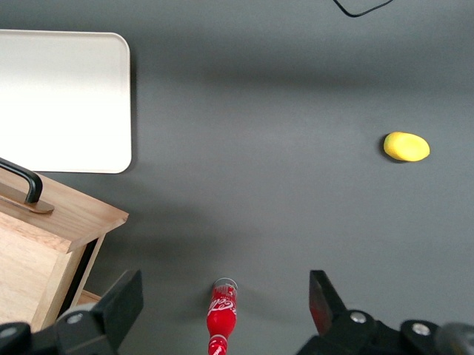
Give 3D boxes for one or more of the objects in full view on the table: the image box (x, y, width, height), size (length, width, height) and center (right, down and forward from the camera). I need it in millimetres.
1. yellow lemon: [384, 132, 46, 30], [74, 52, 50], [323, -58, 550] mm

